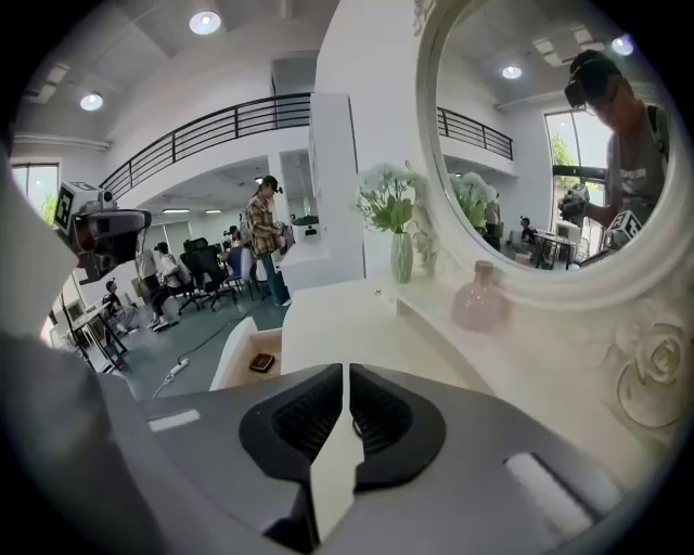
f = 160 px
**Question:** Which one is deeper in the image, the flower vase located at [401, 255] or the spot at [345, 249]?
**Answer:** the spot at [345, 249]

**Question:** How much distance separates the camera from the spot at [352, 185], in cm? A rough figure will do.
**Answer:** roughly 100 centimetres

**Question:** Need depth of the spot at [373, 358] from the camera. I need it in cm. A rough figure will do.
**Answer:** roughly 31 centimetres

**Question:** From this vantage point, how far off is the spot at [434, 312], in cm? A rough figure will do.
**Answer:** roughly 29 centimetres

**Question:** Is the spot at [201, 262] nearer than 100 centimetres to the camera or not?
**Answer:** no

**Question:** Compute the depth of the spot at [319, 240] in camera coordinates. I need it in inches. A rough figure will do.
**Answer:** roughly 82 inches

